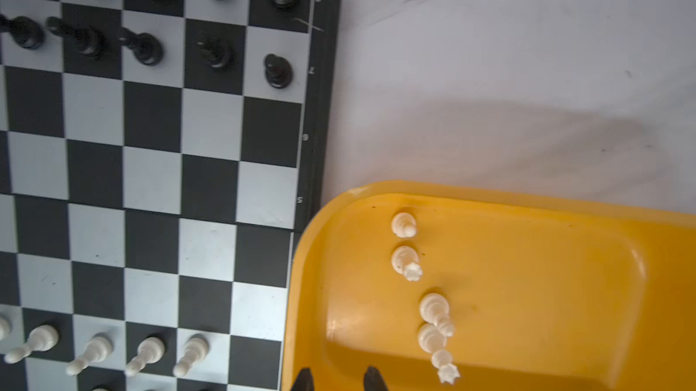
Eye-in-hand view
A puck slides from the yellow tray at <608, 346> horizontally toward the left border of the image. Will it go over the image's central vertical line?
yes
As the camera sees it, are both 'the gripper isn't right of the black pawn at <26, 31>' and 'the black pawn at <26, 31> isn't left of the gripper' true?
no
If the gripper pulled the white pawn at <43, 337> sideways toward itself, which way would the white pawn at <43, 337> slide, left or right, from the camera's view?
right
